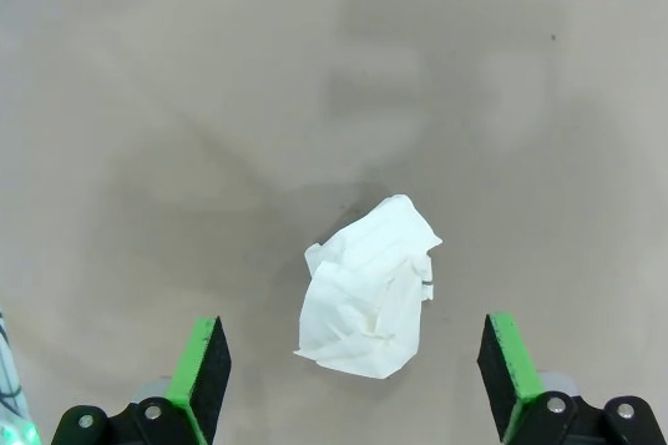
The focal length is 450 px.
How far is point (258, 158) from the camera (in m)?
0.169
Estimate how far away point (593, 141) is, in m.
0.154
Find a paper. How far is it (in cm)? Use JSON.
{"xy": [370, 272], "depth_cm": 14.2}
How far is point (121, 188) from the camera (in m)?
0.179
